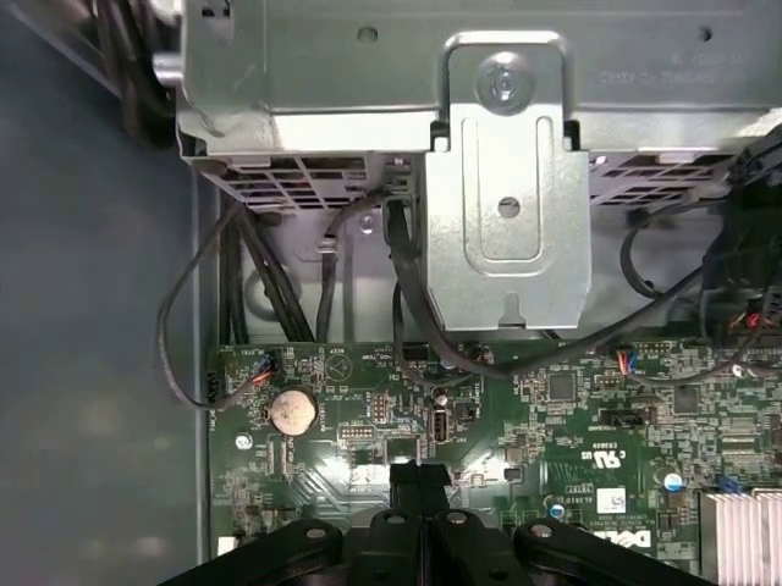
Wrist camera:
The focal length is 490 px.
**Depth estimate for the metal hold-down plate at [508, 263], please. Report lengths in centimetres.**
14.2 centimetres.

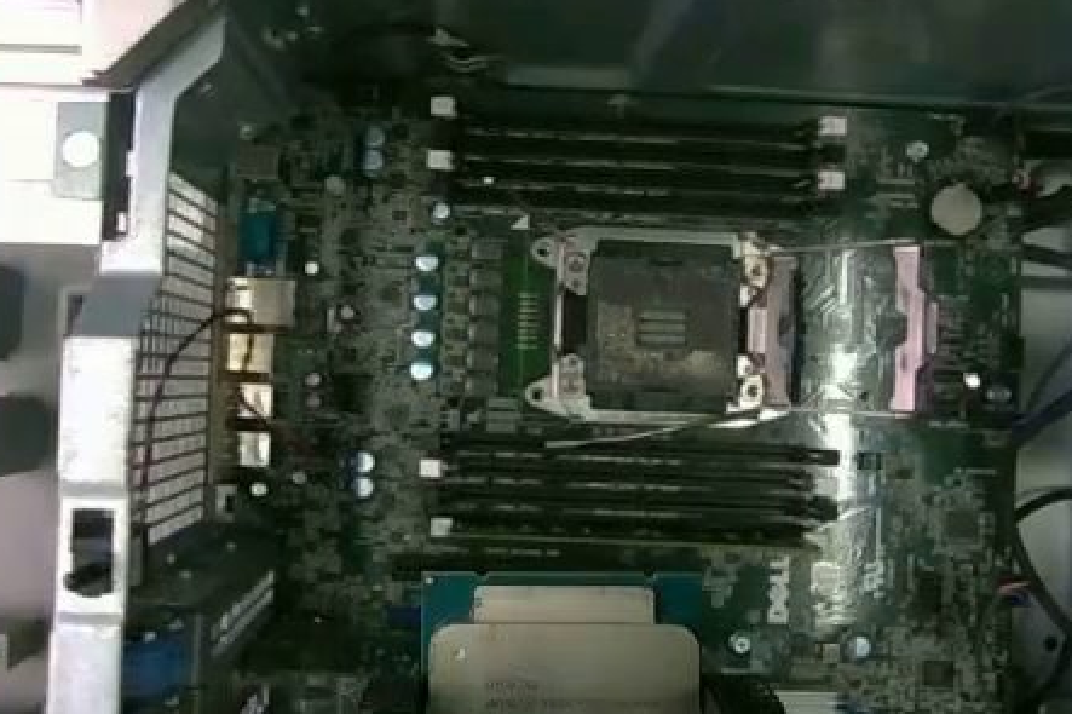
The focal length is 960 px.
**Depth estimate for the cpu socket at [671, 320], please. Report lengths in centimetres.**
37.2 centimetres.

